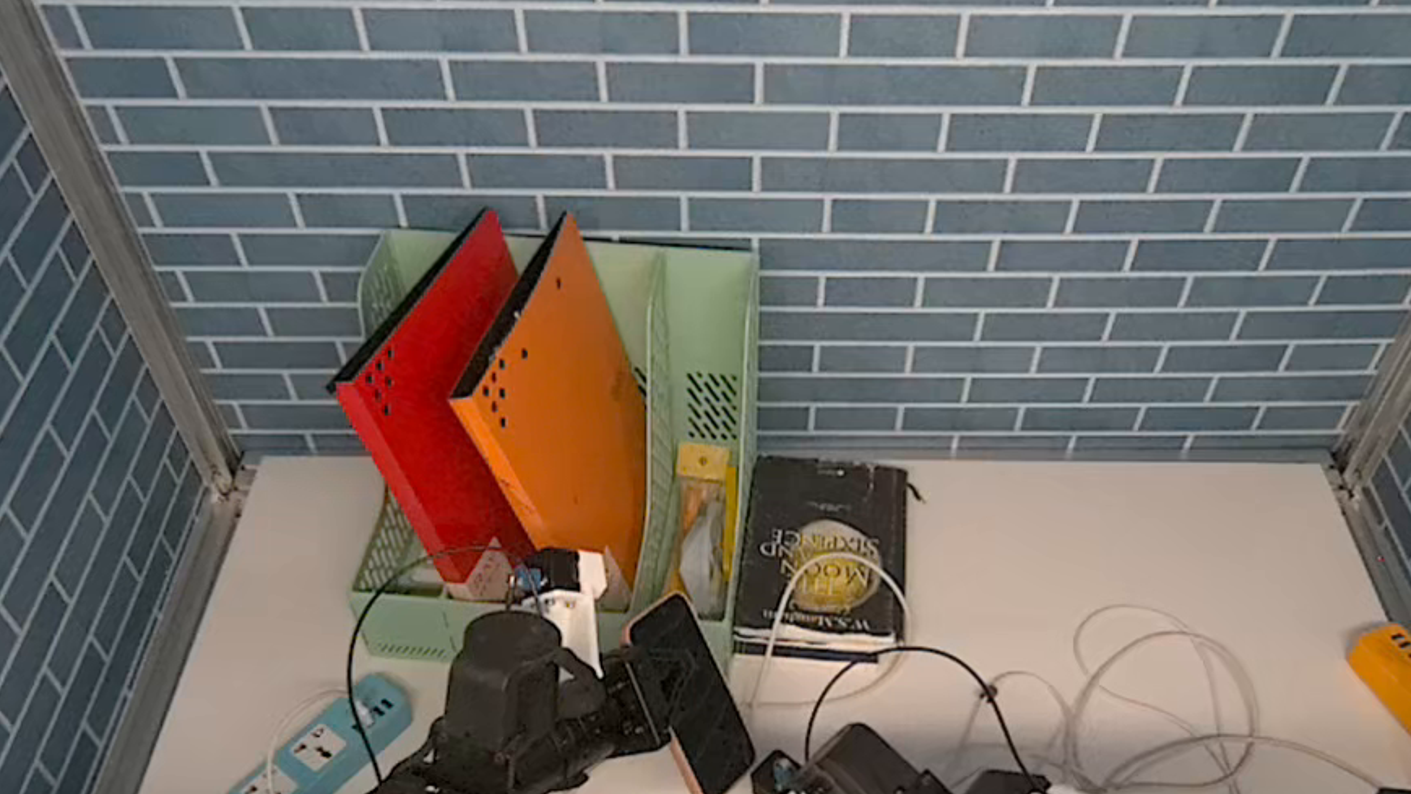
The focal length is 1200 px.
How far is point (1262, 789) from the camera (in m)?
0.992
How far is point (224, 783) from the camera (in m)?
0.975
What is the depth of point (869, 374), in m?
1.185
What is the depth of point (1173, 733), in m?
1.036
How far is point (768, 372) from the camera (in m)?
1.177
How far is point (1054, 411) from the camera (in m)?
1.232
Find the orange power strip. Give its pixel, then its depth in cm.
(1397, 666), 104.4 cm
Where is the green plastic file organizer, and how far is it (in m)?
(398, 586), 1.114 m
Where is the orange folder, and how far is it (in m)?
(539, 392), 0.886 m
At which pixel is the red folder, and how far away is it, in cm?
(396, 393), 88.7 cm
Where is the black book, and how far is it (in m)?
(824, 578), 1.102 m
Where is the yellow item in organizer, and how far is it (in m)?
(707, 481), 1.188 m
